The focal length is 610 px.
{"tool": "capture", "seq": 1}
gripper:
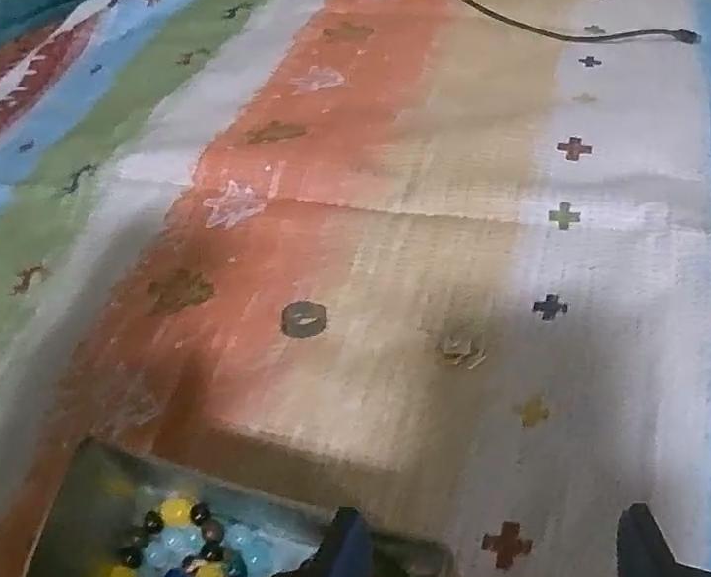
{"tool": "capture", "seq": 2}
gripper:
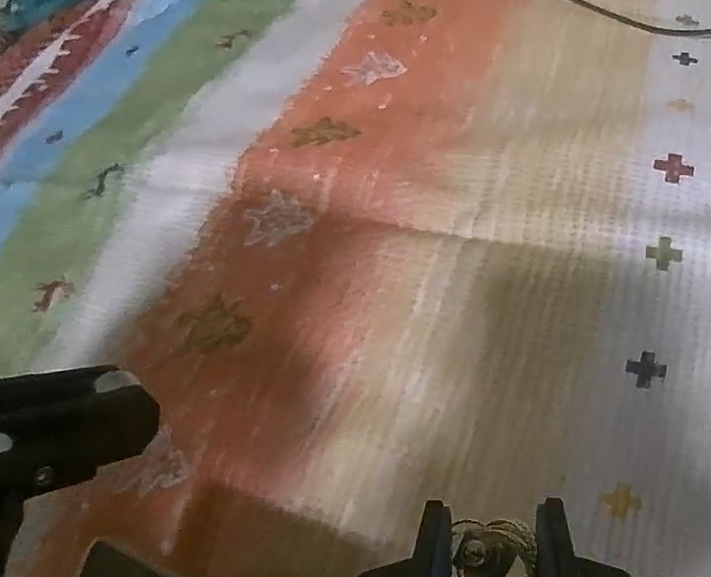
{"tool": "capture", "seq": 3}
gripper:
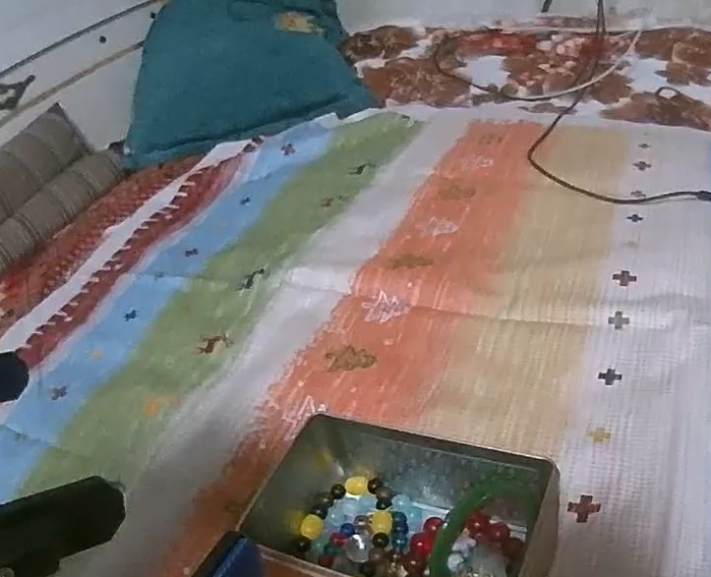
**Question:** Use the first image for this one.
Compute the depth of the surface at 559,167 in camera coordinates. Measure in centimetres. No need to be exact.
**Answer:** 32

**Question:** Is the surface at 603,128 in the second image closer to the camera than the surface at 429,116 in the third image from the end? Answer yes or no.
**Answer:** yes

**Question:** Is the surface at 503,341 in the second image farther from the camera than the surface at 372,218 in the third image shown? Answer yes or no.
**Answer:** no

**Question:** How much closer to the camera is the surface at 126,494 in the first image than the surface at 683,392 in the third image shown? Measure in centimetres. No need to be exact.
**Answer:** 13

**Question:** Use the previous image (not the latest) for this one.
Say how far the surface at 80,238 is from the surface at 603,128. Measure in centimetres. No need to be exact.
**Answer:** 31

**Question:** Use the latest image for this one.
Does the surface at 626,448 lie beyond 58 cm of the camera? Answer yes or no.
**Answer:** no

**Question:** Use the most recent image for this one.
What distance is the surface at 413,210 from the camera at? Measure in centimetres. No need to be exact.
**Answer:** 63

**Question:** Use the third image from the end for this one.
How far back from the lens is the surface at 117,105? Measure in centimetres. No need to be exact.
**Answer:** 47

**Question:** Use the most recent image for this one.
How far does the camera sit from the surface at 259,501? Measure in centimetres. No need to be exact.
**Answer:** 29

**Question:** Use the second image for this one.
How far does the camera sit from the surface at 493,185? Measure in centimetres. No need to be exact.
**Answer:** 29

